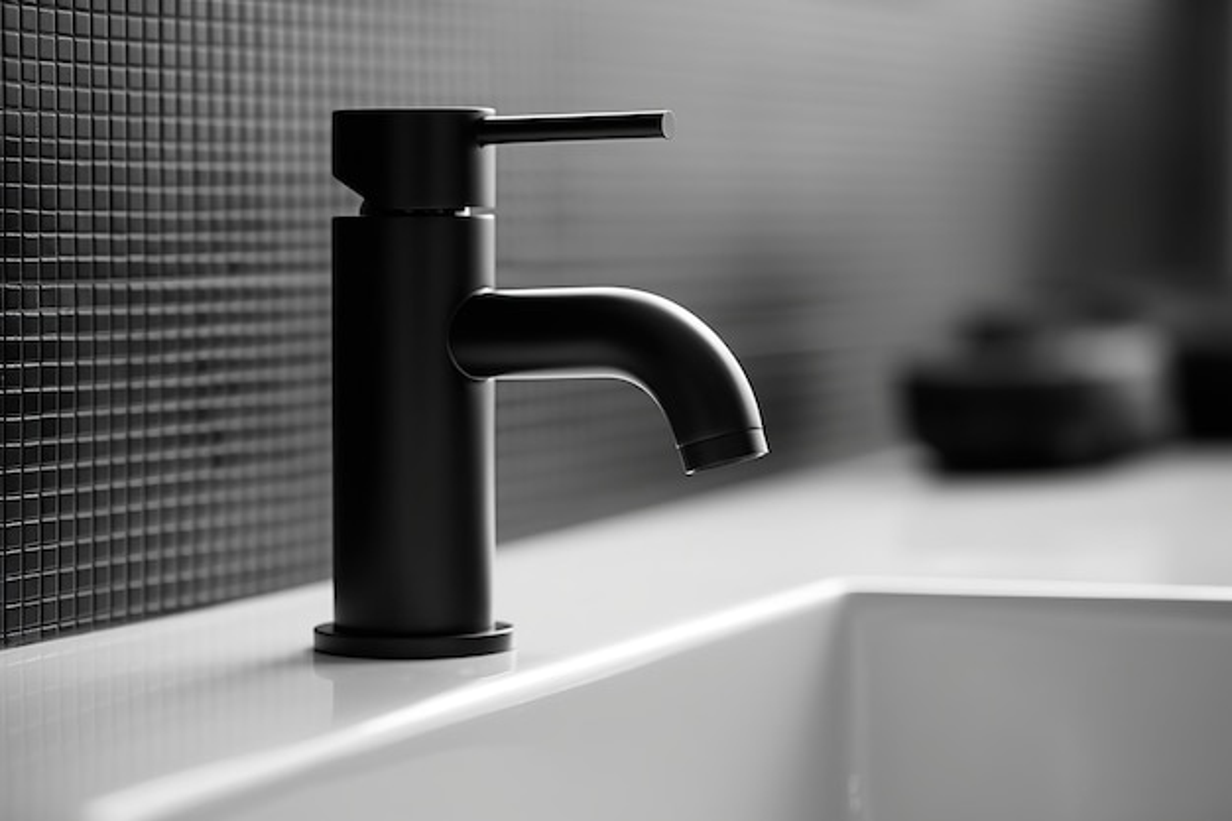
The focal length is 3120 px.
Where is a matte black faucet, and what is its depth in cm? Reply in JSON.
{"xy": [453, 365], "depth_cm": 94.9}
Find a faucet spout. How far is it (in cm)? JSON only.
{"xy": [622, 355], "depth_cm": 91.3}
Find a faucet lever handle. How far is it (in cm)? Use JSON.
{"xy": [577, 126], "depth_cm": 92.5}
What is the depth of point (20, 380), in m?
0.985
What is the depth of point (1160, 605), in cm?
106.7
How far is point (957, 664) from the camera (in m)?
1.088
